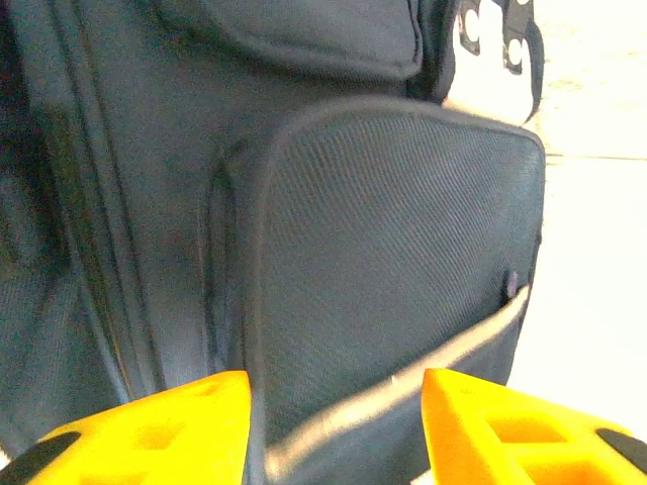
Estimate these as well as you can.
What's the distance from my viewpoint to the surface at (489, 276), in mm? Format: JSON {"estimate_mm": 210}
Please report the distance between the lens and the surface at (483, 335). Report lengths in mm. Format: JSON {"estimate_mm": 205}
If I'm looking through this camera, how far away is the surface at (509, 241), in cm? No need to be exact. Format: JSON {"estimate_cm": 22}
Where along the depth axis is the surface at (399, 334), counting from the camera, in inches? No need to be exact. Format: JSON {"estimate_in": 6}
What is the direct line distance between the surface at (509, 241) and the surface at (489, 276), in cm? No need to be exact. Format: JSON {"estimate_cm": 3}
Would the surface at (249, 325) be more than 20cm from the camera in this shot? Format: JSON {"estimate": false}
